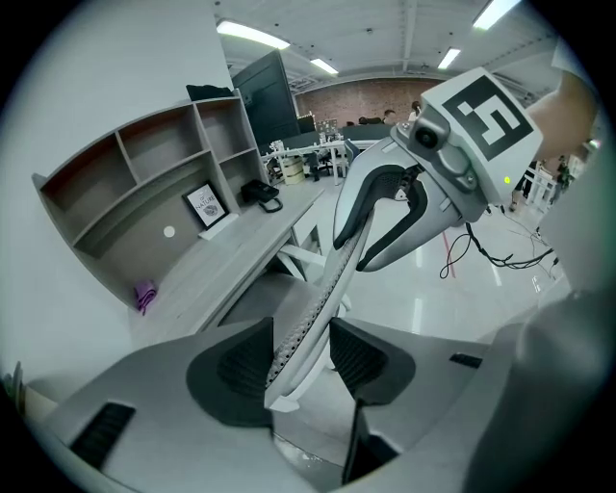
Is the distance from the camera to the spot at pixel (329, 199) smaller than the distance from the camera to the spot at pixel (209, 232)?

No

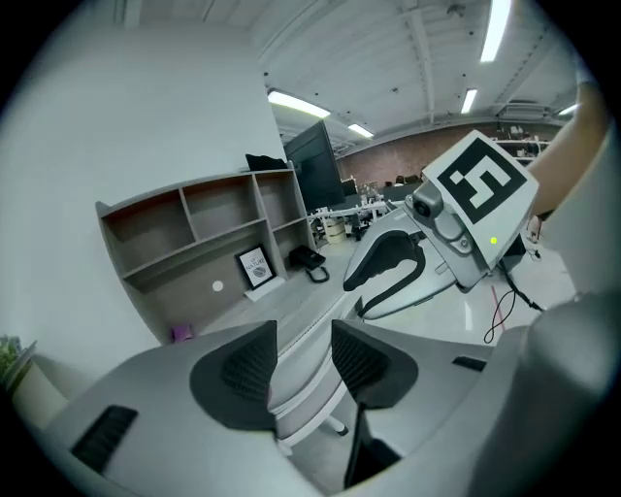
Is the distance from the camera to the spot at pixel (384, 244) smaller than the distance from the camera to the spot at pixel (428, 145)?

Yes

